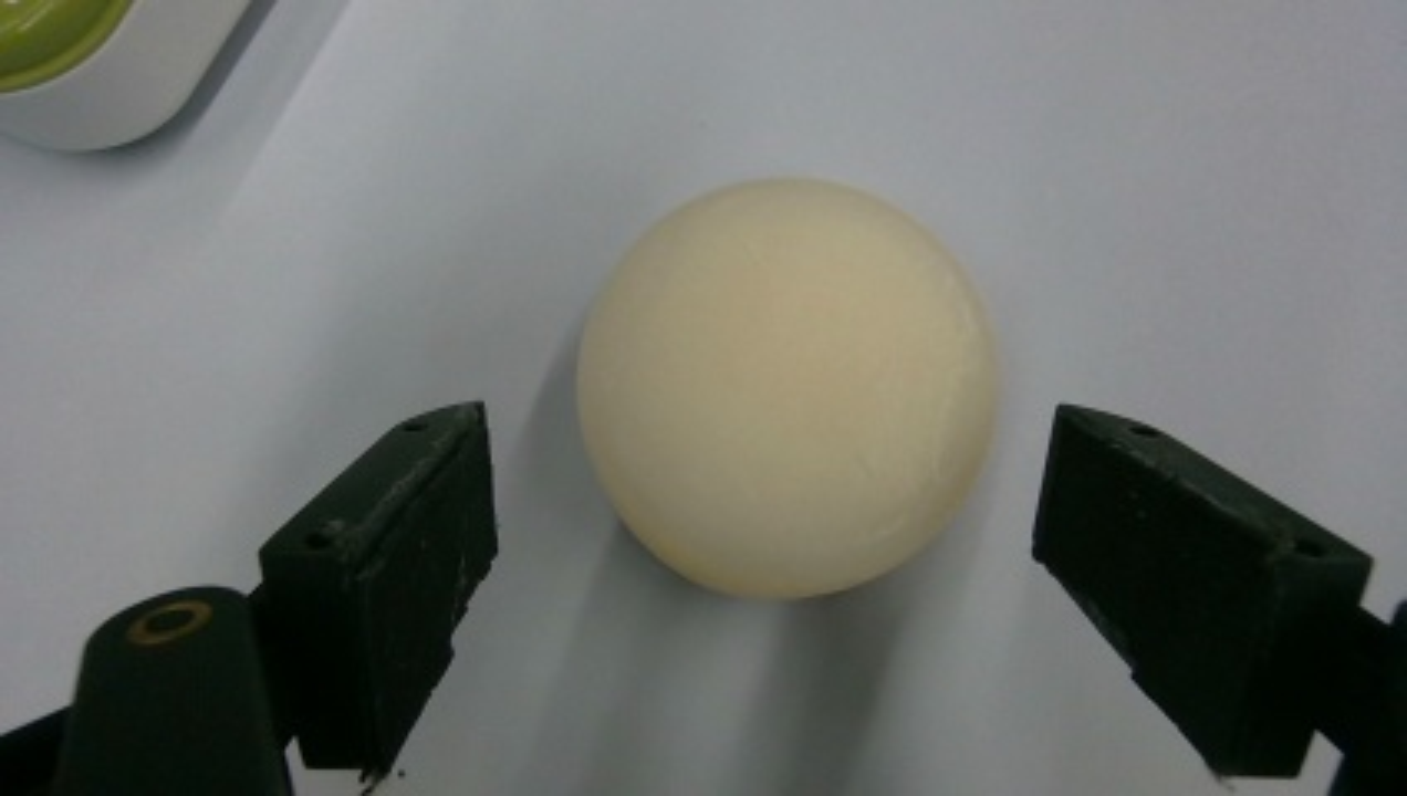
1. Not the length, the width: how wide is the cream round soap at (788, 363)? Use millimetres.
65 millimetres
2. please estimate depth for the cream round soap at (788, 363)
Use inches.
4 inches
